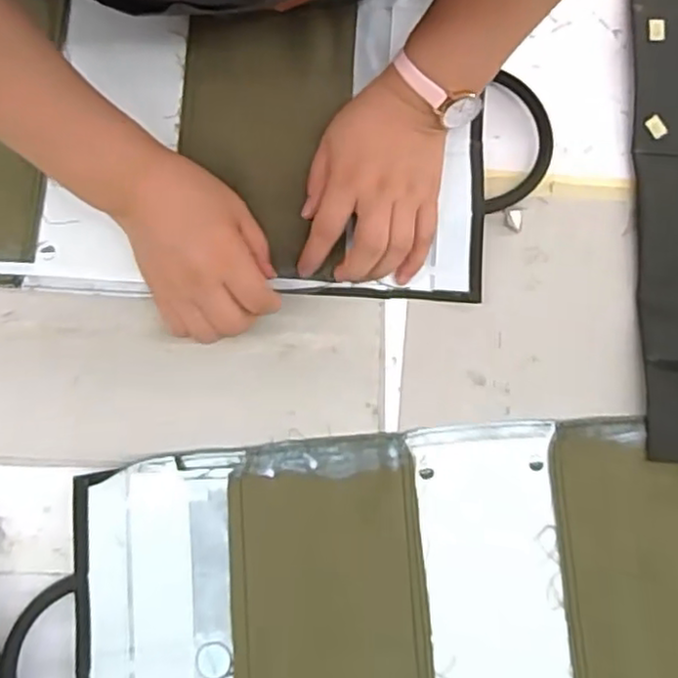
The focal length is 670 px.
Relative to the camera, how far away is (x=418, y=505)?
1.543 feet

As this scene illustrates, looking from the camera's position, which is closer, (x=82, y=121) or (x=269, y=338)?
(x=82, y=121)

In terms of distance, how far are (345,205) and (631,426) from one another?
0.241 meters

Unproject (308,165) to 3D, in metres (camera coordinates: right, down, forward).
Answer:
(-0.022, -0.125, 0.453)

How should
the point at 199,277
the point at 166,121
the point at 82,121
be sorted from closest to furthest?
1. the point at 82,121
2. the point at 199,277
3. the point at 166,121

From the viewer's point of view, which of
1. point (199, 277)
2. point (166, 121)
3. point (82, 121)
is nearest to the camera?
point (82, 121)

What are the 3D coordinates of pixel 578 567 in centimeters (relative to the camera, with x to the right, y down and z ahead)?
(15.5, 13.9, 47.6)

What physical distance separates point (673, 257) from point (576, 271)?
0.224 ft

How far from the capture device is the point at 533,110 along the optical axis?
457 millimetres

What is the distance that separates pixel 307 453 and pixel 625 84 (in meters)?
0.349

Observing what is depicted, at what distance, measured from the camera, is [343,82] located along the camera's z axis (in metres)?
0.453

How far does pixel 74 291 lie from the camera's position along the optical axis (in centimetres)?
45.7

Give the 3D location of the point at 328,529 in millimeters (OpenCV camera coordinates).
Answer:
(-8, 115, 467)

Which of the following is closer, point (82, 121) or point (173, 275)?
point (82, 121)

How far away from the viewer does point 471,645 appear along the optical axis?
0.474 meters

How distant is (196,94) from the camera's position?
0.445 meters

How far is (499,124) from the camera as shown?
0.467m

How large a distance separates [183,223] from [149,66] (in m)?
0.150

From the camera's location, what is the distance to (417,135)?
421 millimetres

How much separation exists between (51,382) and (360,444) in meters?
0.211

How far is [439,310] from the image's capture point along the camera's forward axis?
1.542 ft

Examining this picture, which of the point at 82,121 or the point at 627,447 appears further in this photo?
the point at 627,447

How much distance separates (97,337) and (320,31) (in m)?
0.267
